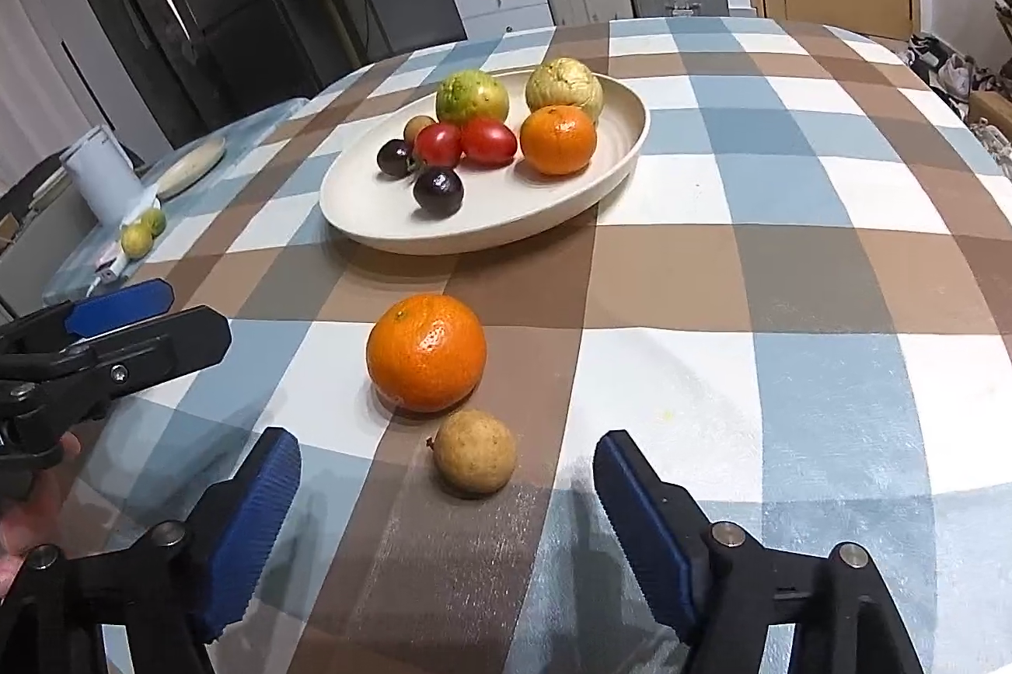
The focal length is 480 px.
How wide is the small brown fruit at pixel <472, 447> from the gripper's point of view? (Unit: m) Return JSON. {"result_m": 0.027}
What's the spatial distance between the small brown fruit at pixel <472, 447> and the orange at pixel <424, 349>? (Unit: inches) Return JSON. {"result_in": 1.4}
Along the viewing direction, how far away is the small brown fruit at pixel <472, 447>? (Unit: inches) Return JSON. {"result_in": 5.4}
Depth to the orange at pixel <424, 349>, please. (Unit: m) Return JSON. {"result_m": 0.155}
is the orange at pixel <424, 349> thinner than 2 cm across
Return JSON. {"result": false}
